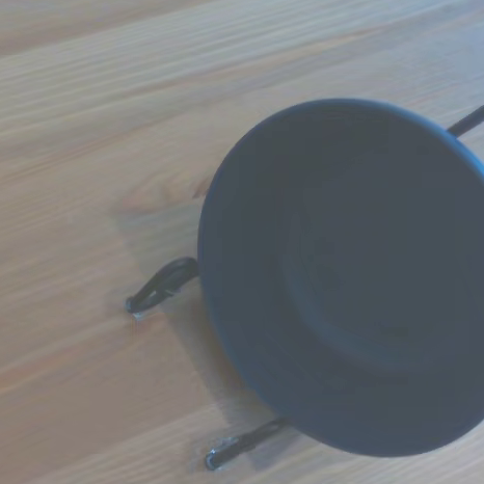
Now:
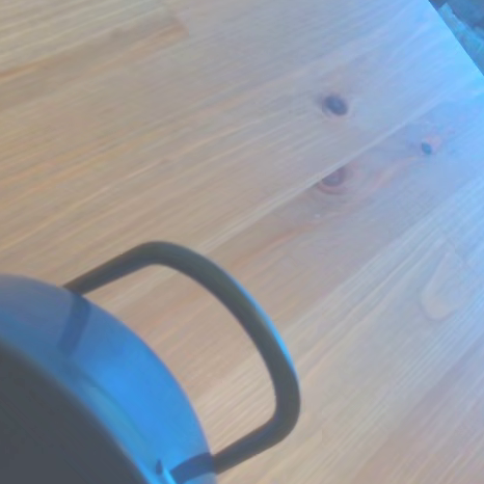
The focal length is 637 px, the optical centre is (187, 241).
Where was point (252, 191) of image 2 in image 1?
out of view
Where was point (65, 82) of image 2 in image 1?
[403, 41]
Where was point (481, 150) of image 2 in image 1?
out of view
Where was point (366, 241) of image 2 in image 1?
out of view
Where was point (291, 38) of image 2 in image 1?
out of view
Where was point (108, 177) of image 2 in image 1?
[429, 112]
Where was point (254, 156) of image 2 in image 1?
out of view
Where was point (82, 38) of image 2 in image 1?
[419, 10]
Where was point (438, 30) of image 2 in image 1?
out of view
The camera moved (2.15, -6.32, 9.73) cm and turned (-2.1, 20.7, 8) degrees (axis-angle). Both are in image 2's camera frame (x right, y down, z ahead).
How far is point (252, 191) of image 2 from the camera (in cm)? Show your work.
Same point in image 1: out of view, so can't triangulate
Depth by eye ≈ 29.3 cm
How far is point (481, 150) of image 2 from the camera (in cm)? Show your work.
Same point in image 1: out of view, so can't triangulate
Depth by eye ≈ 37.1 cm
